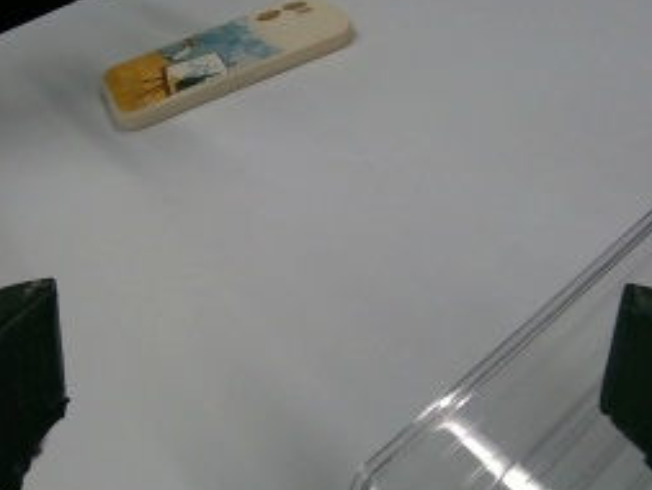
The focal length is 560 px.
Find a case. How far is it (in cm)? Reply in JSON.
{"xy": [228, 55], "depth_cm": 37.6}
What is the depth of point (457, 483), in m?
0.171
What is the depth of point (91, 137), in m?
0.359
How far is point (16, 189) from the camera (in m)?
0.339
